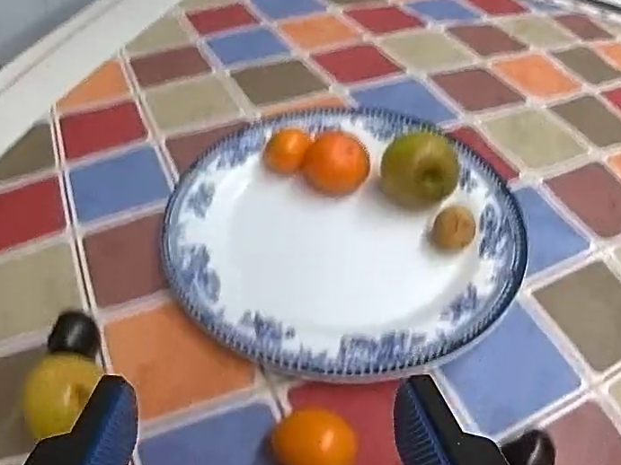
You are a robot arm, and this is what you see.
**For someone behind the camera facing the same way, is the green fruit at pixel column 419, row 164 on their left-hand side?**
No.

**Suppose the image is mirrored across its horizontal midline. Is the small brown fruit at pixel column 454, row 229 then left or right of centre?**
Right.

